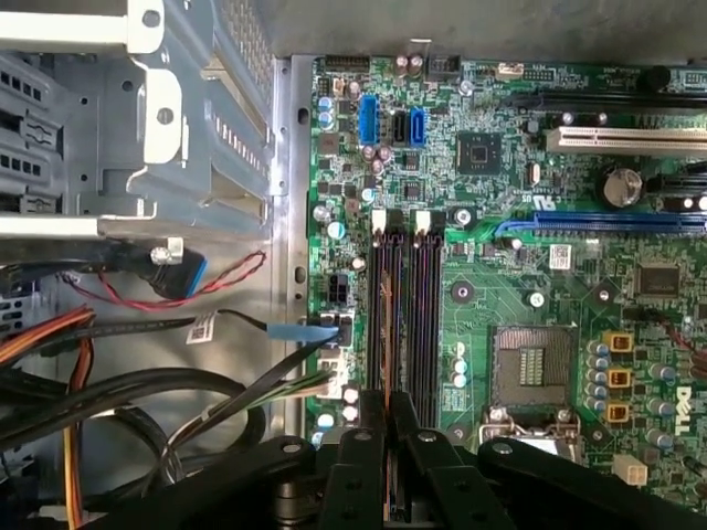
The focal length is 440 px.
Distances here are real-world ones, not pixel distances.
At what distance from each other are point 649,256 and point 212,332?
23.0 cm

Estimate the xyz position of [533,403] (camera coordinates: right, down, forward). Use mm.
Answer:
(94, 70, 228)

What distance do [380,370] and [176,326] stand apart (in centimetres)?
10.9

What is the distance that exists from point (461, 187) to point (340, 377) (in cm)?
11.3

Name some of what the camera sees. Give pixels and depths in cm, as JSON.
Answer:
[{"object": "bare processor socket", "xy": [536, 363], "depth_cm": 22.9}]

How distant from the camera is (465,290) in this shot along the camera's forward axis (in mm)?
227

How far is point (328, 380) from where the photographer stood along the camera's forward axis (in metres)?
0.198

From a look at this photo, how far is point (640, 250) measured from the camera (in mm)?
229

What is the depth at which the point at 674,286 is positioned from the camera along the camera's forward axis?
228 mm

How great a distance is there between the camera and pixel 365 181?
0.728 ft

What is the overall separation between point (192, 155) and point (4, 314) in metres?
0.185

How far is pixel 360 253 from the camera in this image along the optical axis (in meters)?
0.225

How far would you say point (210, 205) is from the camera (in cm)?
12.7

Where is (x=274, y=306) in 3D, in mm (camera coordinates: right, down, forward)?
(-43, 20, 237)

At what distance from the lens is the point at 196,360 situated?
23.7 centimetres

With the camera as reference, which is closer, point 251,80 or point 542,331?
point 251,80

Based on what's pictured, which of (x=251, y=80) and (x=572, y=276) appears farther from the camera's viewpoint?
(x=572, y=276)

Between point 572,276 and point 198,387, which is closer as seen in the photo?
point 198,387
